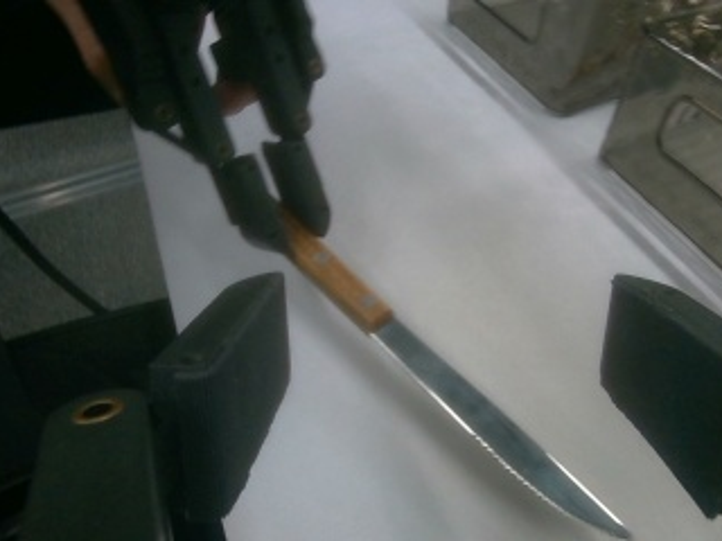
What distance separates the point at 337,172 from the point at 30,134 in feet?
4.743

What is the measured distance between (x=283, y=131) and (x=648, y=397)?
163 mm

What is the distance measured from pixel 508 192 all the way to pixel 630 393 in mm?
190

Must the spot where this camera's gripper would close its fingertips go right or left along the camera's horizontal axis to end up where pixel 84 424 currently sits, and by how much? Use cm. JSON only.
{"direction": "left", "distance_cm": 5.2}

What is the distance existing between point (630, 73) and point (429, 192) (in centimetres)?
11.6

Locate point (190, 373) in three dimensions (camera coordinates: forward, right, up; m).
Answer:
(0.067, -0.022, -0.014)

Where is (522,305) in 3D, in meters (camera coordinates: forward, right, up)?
(0.218, 0.074, -0.016)

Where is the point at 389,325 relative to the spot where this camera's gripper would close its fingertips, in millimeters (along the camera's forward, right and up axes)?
(77, -7, -15)

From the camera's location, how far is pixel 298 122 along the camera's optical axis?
7.84 inches

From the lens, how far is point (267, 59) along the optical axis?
18.5 centimetres

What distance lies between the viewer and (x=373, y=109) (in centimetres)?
31.5

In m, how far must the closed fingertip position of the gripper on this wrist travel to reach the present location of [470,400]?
0.081

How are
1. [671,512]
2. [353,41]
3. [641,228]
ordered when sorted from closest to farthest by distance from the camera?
[671,512] → [641,228] → [353,41]

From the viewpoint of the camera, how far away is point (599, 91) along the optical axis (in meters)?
0.296

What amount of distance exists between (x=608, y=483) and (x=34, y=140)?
1.592 meters

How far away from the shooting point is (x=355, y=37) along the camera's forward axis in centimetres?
37.1

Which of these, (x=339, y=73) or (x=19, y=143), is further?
(x=19, y=143)

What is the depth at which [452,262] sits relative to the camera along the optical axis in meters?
0.235

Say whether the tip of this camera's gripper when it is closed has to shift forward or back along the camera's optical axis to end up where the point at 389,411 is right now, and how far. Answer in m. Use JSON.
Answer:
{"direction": "forward", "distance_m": 0.080}

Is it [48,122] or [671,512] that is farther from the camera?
[48,122]

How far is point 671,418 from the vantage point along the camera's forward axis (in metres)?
0.077

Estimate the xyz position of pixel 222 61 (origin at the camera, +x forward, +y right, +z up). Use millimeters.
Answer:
(204, -56, 85)

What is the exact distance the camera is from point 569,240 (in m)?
0.240

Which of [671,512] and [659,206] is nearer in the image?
[671,512]

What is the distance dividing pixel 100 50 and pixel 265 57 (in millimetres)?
54

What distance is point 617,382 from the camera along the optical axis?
91 millimetres

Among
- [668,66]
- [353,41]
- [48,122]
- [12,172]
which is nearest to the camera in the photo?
[668,66]
